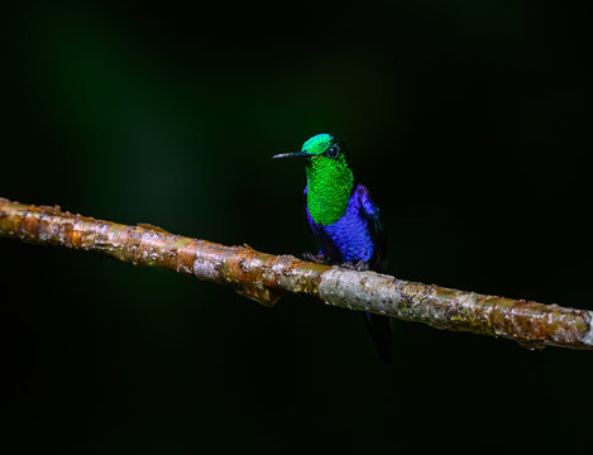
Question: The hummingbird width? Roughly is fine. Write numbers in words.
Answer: One inch

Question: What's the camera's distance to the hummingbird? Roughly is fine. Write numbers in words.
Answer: Thirteen inches

